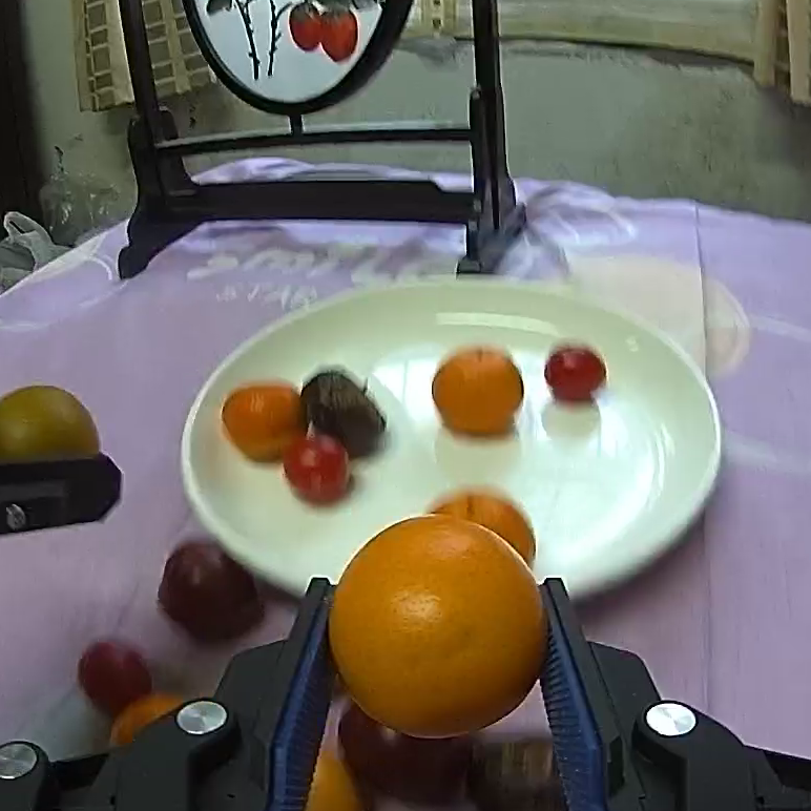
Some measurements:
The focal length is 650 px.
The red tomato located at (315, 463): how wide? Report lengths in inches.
Around 1.2 in across.
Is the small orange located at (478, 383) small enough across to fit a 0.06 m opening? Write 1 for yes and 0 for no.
1
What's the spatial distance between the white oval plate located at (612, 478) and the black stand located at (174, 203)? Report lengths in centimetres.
About 52.4 cm apart.
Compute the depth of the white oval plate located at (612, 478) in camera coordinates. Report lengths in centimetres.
29.5 cm or so.
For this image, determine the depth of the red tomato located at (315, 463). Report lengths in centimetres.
I'd say 27.9 cm.
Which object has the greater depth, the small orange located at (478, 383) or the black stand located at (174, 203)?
The black stand lies farther out.
